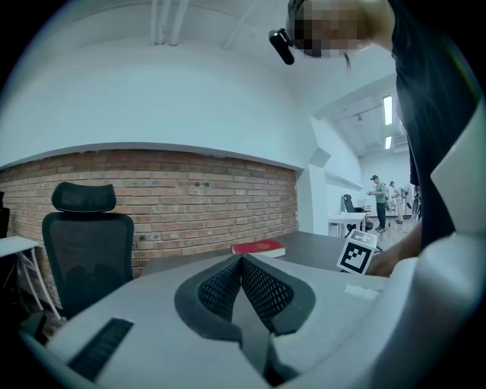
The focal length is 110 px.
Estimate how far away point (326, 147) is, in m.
1.193
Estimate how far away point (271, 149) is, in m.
1.011
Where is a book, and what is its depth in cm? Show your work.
Position in the image: (258, 247)
Endpoints: (231, 248), (285, 248)
Apparent size = 285 - 231 = 54 px
Real size ~ 29.9 cm
Depth = focal length * real size / apparent size = 110 * 29.9 / 54 = 60.9 cm
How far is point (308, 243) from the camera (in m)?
0.721
